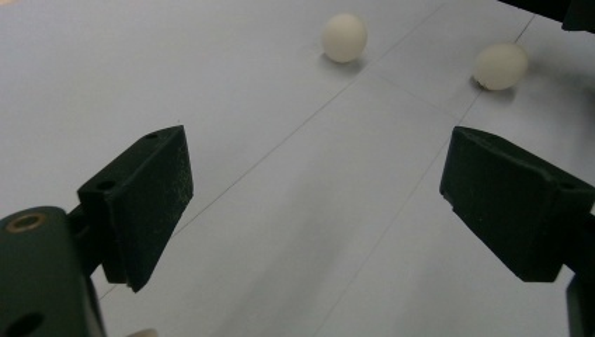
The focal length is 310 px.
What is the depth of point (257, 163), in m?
0.20
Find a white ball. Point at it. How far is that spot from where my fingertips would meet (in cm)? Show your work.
Where the fingertips would meet: at (310, 155), depth ≈ 10.8 cm
White ball: at (345, 31), depth ≈ 25.1 cm
Forward = object depth - fingertip depth = 25.1 - 10.8 = 14.3 cm
Right of the fingertips ≈ 3.5 cm
Down from the fingertips ≈ -10.9 cm
Distance = √(forward² + right² + down²) = √(14.3² + 3.5² + (-10.9)²) = 18.3 cm
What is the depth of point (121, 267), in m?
0.06
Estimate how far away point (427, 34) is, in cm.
32.7
